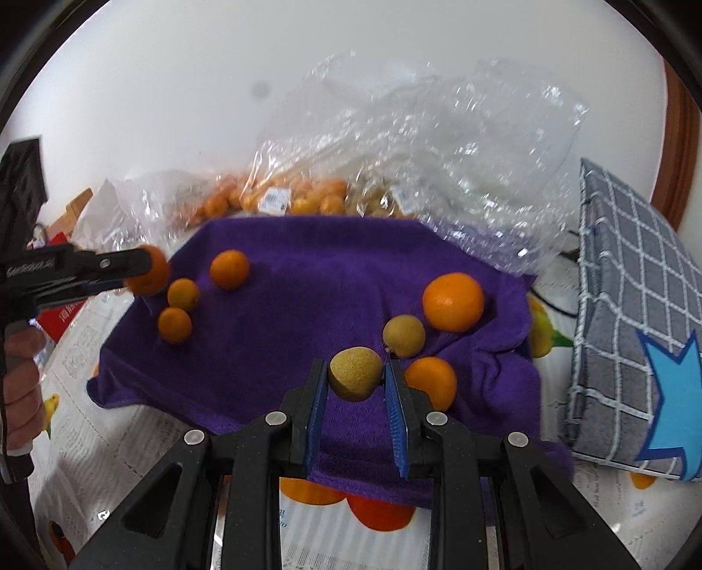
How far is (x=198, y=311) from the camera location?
0.746ft

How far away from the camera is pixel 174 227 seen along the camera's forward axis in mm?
324

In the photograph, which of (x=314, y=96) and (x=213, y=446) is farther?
(x=314, y=96)

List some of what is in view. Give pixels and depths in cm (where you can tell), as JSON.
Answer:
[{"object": "purple towel", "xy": [280, 315], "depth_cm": 21.5}, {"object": "small yellow-brown fruit", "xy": [356, 379], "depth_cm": 11.4}, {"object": "larger orange", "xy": [453, 301], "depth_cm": 16.6}, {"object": "blue star", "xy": [676, 405]}]

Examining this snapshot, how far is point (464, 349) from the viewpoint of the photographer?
16.9 cm

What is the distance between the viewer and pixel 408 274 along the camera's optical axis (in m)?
0.229

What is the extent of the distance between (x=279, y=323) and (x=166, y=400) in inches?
4.20

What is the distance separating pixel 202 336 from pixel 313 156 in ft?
0.875

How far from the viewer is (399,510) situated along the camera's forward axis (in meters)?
0.112

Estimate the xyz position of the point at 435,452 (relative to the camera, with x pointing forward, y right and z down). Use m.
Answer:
(0.068, 0.023, 0.045)

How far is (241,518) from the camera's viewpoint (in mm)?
39

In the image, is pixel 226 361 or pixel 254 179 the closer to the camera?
pixel 226 361

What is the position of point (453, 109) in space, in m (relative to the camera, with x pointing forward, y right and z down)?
(0.201, 0.094, -0.182)

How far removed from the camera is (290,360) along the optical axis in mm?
183

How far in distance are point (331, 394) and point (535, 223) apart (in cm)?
20.8

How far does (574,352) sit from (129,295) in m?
0.484

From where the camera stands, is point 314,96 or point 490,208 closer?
point 490,208

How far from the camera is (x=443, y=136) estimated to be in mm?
228
